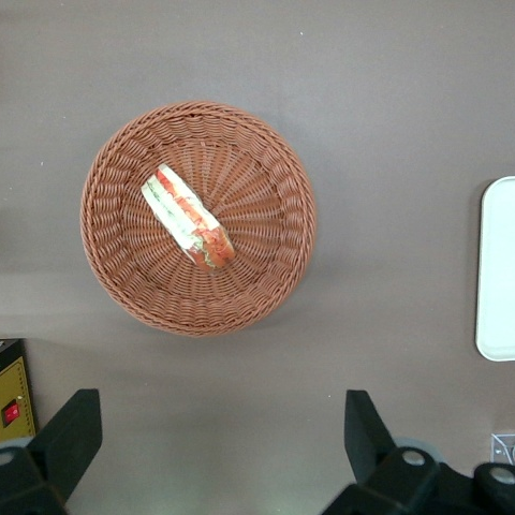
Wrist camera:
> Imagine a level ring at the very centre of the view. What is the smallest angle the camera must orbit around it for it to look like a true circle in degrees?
10
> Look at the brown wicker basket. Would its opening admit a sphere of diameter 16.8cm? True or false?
True
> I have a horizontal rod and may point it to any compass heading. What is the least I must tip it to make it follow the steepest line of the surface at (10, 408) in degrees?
88
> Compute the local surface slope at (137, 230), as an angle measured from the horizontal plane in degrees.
4
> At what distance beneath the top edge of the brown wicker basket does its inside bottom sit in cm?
4.5
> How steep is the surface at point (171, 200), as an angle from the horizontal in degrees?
46
